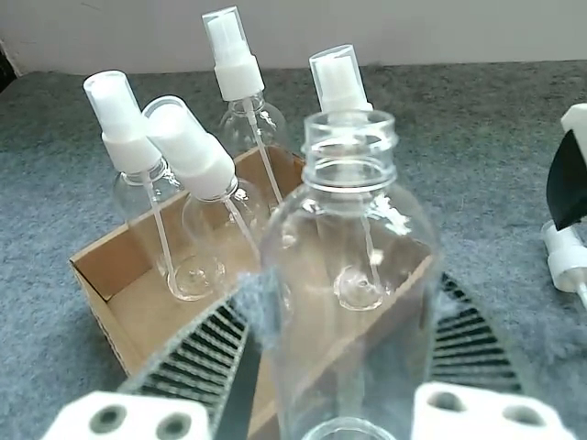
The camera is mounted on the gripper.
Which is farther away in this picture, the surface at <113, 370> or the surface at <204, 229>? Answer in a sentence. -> The surface at <113, 370> is farther.
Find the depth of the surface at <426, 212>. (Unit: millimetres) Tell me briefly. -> 283mm from the camera.
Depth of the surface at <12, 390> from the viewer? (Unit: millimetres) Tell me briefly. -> Estimated at 237mm.
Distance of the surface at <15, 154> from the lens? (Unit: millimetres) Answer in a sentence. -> I'd say 408mm.
